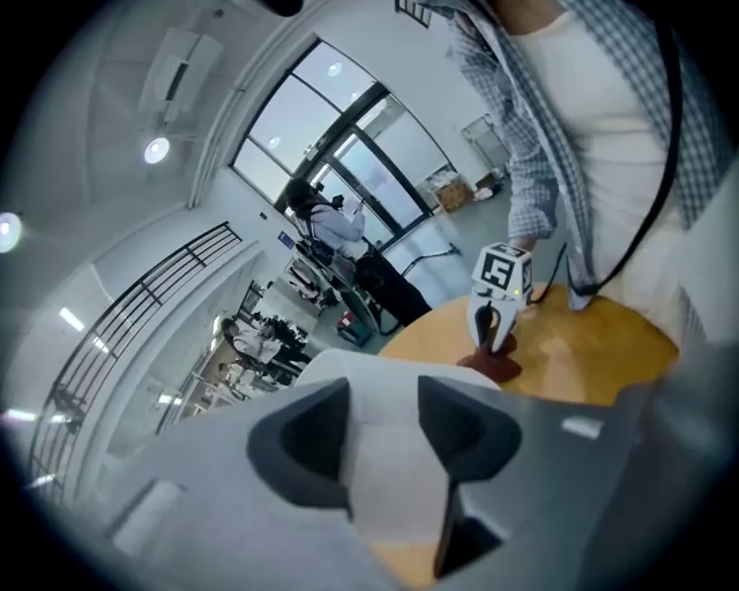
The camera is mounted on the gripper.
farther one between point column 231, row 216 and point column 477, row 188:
Point column 231, row 216
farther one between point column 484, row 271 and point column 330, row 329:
Point column 330, row 329
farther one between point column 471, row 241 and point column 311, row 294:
Point column 311, row 294
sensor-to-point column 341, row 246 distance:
4 feet
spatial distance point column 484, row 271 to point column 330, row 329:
11 feet
